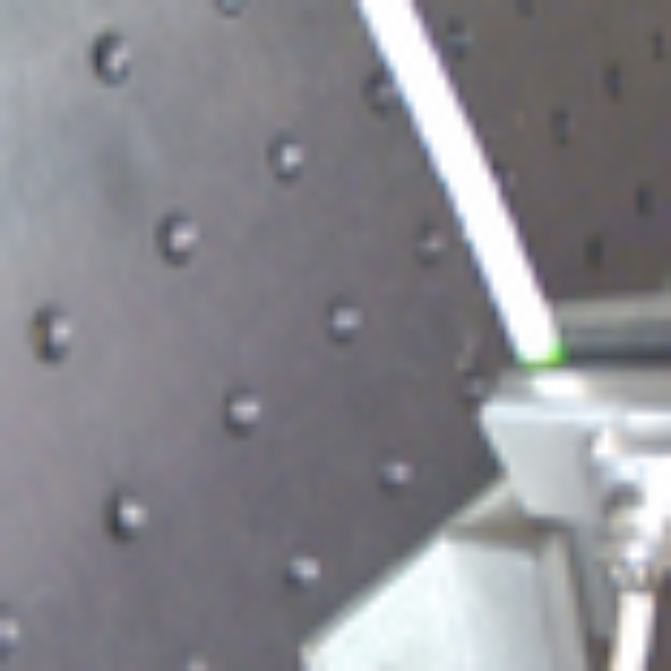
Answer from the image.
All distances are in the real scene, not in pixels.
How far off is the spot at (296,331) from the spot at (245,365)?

1.1 centimeters.

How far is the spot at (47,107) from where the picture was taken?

13.0 centimeters.

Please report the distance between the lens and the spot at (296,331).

15.6 centimeters.

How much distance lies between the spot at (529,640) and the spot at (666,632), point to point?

8.0 centimeters.

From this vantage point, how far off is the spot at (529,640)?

16.3 centimeters.

